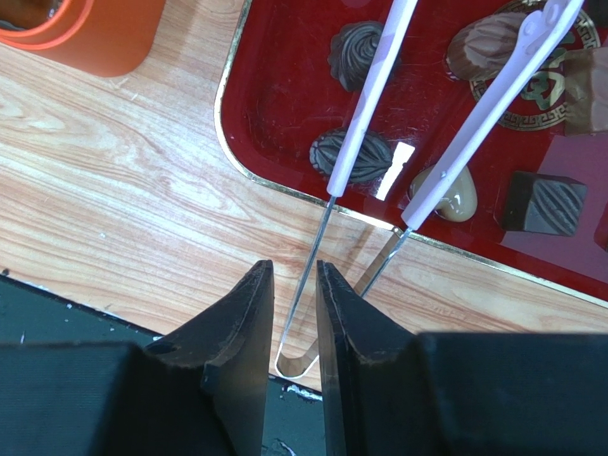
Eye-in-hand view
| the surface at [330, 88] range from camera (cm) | 17.9 |
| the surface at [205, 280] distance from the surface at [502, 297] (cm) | 14.4 |
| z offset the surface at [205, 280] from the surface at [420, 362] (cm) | 16.4 |
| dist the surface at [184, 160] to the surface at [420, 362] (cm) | 17.2 |
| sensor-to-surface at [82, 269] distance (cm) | 19.8 |
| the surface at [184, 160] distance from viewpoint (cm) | 18.8 |
